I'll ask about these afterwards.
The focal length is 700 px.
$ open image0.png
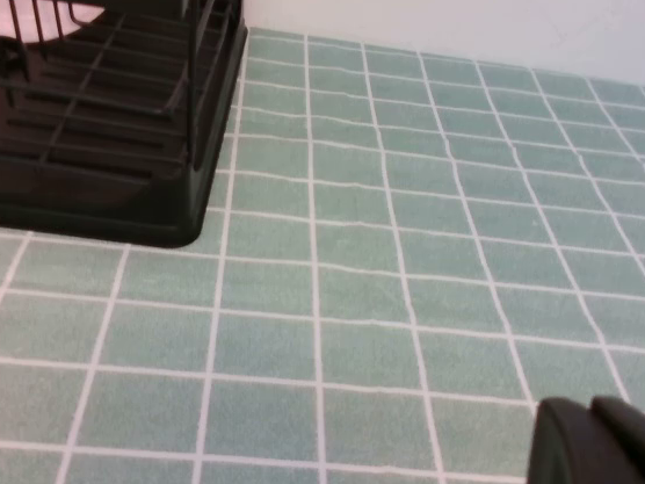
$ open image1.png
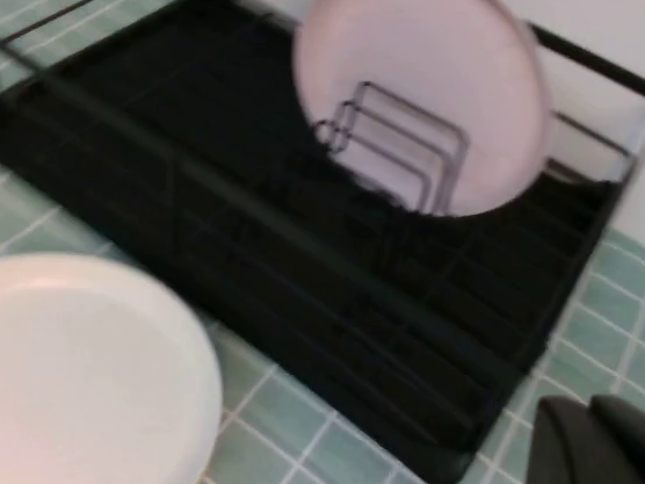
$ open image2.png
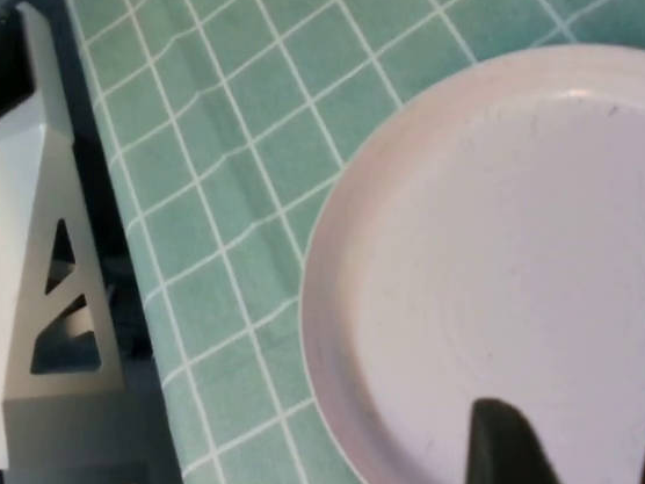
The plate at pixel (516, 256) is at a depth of 30.4cm.
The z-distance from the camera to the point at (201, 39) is 43.5cm.
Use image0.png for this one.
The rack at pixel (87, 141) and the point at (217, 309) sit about 12.7cm from each other.
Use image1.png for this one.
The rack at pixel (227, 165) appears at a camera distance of 54.5cm.
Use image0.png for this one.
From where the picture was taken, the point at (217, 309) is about 32.1cm away.
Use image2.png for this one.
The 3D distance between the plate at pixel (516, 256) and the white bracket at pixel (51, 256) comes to 29.6cm.
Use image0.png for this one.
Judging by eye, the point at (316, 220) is 38.2cm from the camera.
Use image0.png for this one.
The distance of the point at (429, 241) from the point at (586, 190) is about 13.1cm.
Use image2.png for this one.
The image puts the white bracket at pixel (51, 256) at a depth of 45.0cm.
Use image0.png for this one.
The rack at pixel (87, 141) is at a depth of 37.5cm.
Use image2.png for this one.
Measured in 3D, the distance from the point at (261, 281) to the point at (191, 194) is 7.6cm.
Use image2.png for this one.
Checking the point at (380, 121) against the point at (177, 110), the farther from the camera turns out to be the point at (177, 110).
